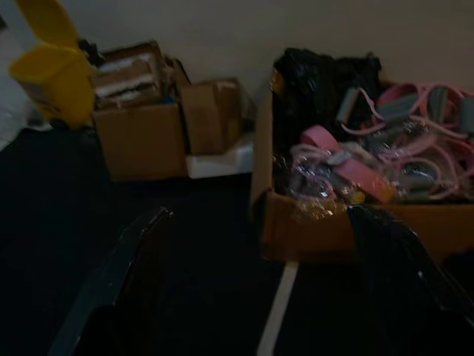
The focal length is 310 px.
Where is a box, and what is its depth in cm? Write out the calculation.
Location: (211, 103)
Edge pixels: (209, 82), (217, 152)
Size in pixels = √((217 − 209)² + (152 − 82)²) = 70 px
Real size ≈ 22.2 cm
Depth = focal length × real size ÷ size in pixels = 310 × 22.2 ÷ 70 = 98.3 cm
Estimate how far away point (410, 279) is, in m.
0.07
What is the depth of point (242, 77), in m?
1.07
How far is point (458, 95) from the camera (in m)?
0.73
